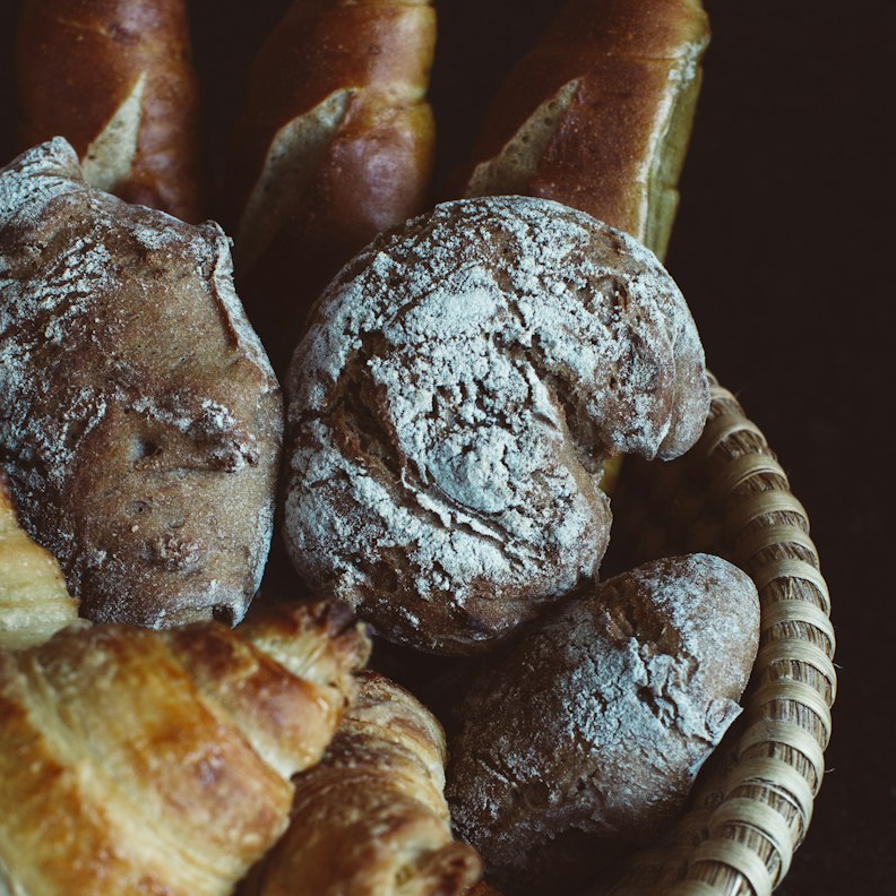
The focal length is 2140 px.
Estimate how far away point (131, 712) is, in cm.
35.9
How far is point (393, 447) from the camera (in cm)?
43.6
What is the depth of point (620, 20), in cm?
48.9
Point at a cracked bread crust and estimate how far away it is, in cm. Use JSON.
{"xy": [481, 414], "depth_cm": 43.4}
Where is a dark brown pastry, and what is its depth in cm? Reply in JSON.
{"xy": [113, 390], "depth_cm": 43.2}
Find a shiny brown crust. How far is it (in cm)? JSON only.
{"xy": [335, 127], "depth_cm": 49.0}
